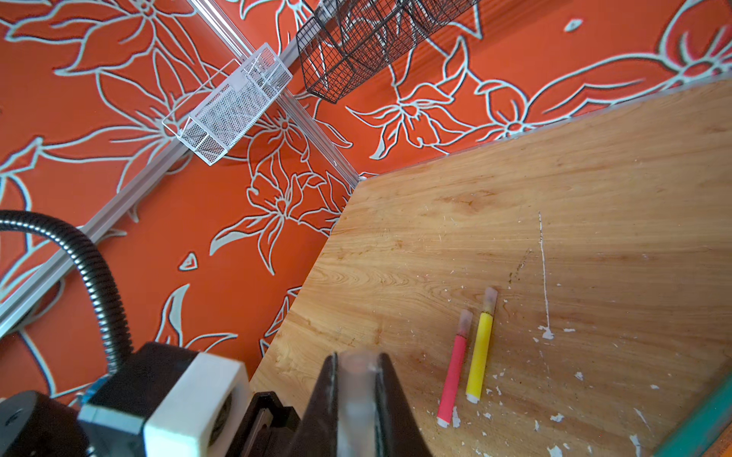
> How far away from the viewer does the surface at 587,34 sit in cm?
38.8 centimeters
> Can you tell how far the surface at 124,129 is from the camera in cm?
52.5 centimeters
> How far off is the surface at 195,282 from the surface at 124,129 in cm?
33.2 centimeters
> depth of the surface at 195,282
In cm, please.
58.7 centimeters
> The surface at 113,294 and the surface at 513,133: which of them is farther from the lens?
the surface at 513,133
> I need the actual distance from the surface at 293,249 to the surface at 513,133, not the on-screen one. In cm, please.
61.6 centimeters
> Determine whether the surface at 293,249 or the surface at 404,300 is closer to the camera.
the surface at 404,300
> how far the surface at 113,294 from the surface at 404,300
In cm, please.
40.4 centimeters
